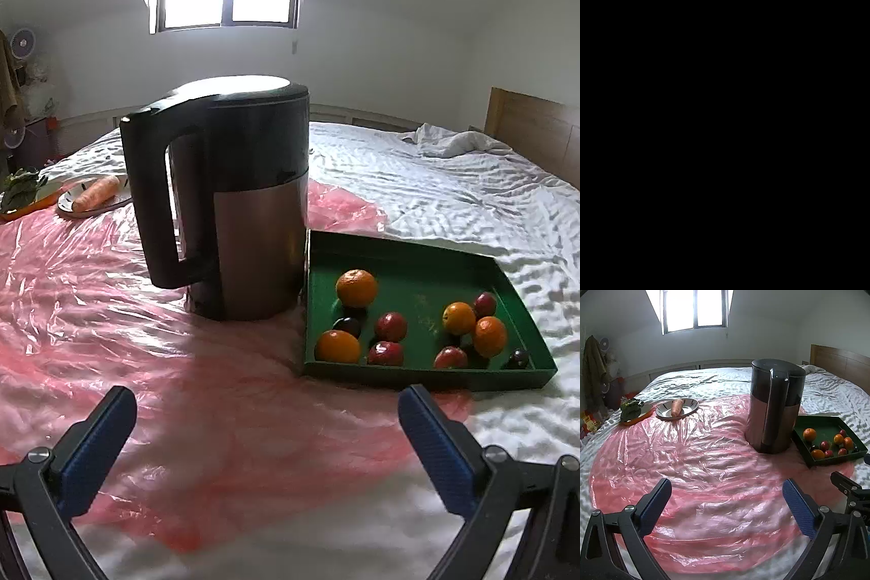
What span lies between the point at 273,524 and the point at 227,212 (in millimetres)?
230

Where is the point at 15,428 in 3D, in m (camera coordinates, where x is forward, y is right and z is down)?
(0.150, -0.207, 0.107)

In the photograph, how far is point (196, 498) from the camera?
0.152 m

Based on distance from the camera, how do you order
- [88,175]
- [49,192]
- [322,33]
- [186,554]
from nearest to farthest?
[186,554], [49,192], [88,175], [322,33]

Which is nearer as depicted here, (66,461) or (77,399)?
(66,461)

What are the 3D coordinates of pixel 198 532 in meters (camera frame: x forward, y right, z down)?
(0.135, -0.050, 0.141)

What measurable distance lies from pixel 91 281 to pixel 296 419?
0.929ft

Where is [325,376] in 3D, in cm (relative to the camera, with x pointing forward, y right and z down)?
(25.5, 3.0, 7.3)

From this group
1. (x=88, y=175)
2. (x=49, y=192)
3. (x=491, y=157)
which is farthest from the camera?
(x=491, y=157)

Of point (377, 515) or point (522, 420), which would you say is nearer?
point (377, 515)

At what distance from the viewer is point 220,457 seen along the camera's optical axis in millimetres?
179

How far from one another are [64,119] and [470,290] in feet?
8.524

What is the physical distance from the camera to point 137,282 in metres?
0.335

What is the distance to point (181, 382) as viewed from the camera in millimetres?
231

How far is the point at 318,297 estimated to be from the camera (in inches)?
13.92

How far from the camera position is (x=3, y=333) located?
233 mm

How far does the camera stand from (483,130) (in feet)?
4.841

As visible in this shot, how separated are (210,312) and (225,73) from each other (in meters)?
1.914

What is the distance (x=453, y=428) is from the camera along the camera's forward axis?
8.0 cm

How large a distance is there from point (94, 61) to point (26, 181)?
178.5 cm

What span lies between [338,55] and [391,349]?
6.515 feet

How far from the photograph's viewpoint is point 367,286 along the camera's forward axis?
324 mm

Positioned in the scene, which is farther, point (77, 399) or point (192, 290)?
point (192, 290)
